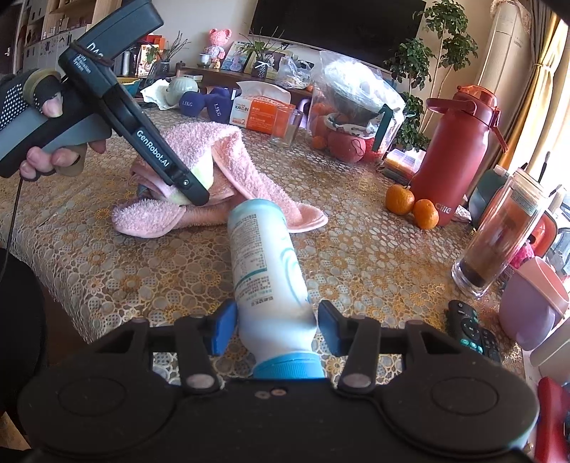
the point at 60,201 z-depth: 9.1in
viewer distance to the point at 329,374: 6.8in
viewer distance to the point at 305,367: 4.5in
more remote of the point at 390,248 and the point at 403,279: The point at 390,248
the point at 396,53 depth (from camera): 50.4in
